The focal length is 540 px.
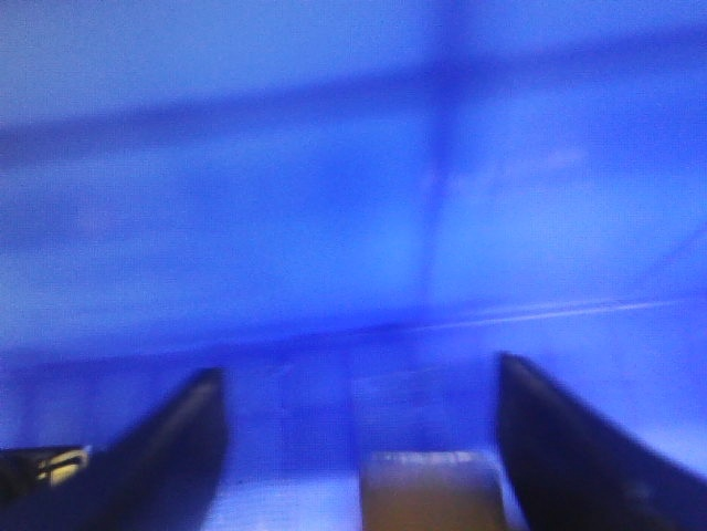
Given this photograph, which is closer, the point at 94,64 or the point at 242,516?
the point at 94,64

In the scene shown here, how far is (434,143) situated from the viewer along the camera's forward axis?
75mm

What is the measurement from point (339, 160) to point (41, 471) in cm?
11.7

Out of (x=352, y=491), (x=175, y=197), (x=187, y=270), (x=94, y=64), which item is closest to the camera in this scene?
(x=94, y=64)

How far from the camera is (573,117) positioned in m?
0.07

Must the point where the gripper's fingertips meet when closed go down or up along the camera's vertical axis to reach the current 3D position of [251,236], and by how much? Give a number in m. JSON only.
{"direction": "up", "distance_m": 0.035}

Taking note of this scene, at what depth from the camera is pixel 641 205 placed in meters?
0.10

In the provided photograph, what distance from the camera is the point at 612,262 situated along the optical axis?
12.9cm

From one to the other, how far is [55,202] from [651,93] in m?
0.08

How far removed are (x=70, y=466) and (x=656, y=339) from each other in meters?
0.17

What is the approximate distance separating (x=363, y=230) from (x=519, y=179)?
2.9cm

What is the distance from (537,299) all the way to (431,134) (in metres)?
0.09

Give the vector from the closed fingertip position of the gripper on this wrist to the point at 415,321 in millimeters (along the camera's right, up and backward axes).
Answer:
(17, 12, -45)

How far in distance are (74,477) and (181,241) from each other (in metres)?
0.04

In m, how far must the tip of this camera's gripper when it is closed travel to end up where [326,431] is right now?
0.05

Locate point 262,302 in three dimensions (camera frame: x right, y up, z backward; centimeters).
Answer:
(-2.3, -1.2, -13.3)

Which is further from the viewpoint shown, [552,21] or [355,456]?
[355,456]

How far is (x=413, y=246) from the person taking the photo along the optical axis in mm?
108

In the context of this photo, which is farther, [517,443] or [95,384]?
[95,384]

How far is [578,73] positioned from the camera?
0.212 feet

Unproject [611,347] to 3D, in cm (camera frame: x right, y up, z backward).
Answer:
(7.8, -2.9, -16.7)

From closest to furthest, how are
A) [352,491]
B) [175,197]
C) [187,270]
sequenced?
[175,197]
[187,270]
[352,491]

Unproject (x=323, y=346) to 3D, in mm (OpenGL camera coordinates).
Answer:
(-11, -29, -171)

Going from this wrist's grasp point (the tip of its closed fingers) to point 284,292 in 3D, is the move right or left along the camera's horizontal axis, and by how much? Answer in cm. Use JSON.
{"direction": "left", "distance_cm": 1.8}

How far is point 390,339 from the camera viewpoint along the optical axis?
0.17m

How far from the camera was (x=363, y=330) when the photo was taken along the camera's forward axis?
16.7 centimetres

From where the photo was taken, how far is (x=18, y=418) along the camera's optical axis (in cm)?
17.2
